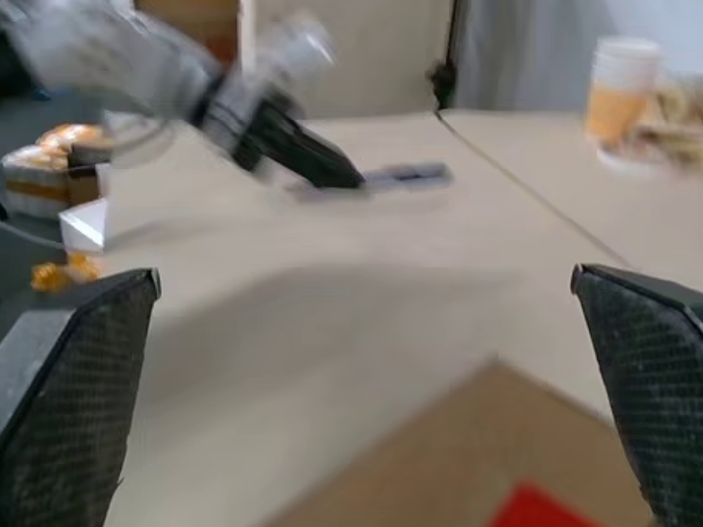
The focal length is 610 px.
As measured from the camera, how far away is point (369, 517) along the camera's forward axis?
0.634 ft

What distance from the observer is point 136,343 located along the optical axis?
0.092m

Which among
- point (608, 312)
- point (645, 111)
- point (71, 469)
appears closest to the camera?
point (71, 469)

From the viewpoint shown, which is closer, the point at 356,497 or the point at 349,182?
the point at 356,497

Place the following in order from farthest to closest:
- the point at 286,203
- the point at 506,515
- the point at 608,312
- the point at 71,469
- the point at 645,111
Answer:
the point at 645,111
the point at 286,203
the point at 506,515
the point at 608,312
the point at 71,469

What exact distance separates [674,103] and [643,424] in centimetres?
76.5

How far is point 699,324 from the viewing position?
0.238 feet

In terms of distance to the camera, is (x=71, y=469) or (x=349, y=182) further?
(x=349, y=182)

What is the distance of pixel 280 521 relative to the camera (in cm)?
19.2

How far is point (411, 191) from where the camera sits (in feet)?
1.872

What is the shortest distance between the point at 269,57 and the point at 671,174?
1.575 feet

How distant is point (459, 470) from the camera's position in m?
0.215

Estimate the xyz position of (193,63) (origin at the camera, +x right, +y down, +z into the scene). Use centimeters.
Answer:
(-10.2, -12.9, 38.1)

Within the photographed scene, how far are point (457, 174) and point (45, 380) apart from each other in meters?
0.578

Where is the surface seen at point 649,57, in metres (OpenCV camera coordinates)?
(0.344, -0.238, 0.687)

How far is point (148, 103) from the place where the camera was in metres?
0.372

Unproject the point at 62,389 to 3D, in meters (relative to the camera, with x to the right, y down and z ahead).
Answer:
(-0.033, 0.014, 0.068)

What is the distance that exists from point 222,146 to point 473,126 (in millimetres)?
444

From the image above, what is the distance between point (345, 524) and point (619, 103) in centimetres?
67.1

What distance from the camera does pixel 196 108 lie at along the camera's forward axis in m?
0.388

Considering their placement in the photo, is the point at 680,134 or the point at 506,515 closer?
the point at 506,515

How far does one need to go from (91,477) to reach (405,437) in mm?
167

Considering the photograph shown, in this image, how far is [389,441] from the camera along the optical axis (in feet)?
0.739
